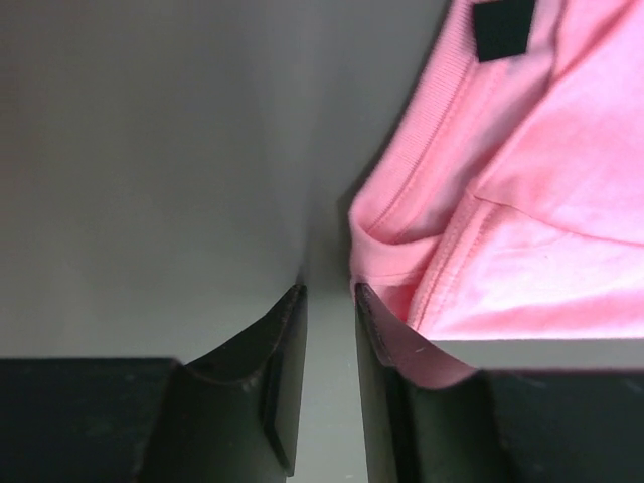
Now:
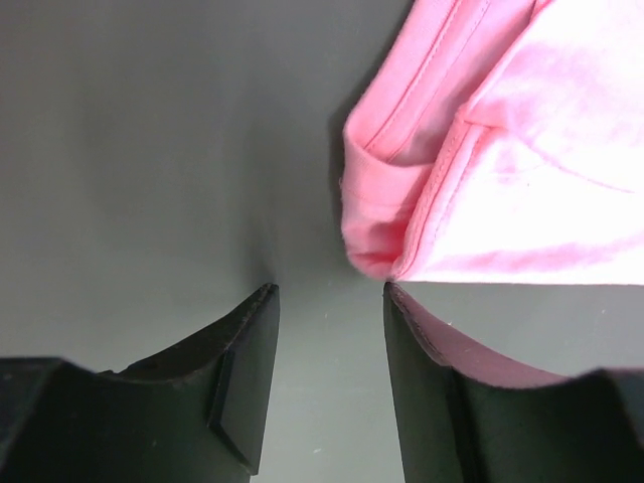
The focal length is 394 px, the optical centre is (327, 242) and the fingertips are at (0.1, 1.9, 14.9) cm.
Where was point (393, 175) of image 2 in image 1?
[399, 251]
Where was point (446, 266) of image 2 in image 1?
[458, 327]
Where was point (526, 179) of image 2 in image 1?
[543, 252]
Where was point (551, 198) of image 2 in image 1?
[575, 265]
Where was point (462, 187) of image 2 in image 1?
[469, 263]
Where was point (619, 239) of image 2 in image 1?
out of view
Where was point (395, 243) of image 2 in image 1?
[403, 307]
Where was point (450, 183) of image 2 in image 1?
[456, 260]
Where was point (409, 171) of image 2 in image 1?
[416, 245]
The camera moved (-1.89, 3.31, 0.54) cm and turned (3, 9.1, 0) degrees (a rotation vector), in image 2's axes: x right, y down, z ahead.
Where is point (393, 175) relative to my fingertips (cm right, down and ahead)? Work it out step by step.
Match in image 1: (399, 251)
Lens distortion: small
With the camera's turn undone = (399, 251) rotated by (-3, -9.1, 0) degrees = (336, 271)
Parallax in y = 271 - 175 = 96 px
Pixels from centre = 271 - 242 = 29 px
Depth = (focal length * move down - pixels from centre * move ahead) / parallax = (394 * 3.31 - 29 * 0.54) / 96 = (1304.14 - 15.66) / 96 = 1288.48 / 96 = 13.4 cm
Right of the camera = (x - centre x) * depth / focal length = (393 - 327) * 13.4 / 394 = 2.2 cm
Down from the camera = (y - centre y) * depth / focal length = (175 - 242) * 13.4 / 394 = -2.3 cm
Offset = (right, down, depth) - fingertips = (2.2, -2.3, 13.4) - (0.1, 1.9, 14.9) = (2.1, -4.2, -1.5) cm
Between the fingers? no
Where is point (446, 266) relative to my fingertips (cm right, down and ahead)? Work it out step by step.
Match in image 1: (458, 327)
Lens distortion: small
With the camera's turn undone = (458, 327) rotated by (-3, -9.1, 0) degrees = (393, 345)
Parallax in y = 345 - 266 = 79 px
Pixels from centre = 345 - 242 = 103 px
Depth = (focal length * move down - pixels from centre * move ahead) / parallax = (394 * 3.31 - 103 * 0.54) / 79 = (1304.14 - 55.62) / 79 = 1248.52 / 79 = 15.8 cm
Right of the camera = (x - centre x) * depth / focal length = (446 - 327) * 15.8 / 394 = 4.8 cm
Down from the camera = (y - centre y) * depth / focal length = (266 - 242) * 15.8 / 394 = 1.0 cm
Offset = (right, down, depth) - fingertips = (4.8, 1.0, 15.8) - (0.1, 1.9, 14.9) = (4.7, -0.9, 0.9) cm
Between the fingers? maybe
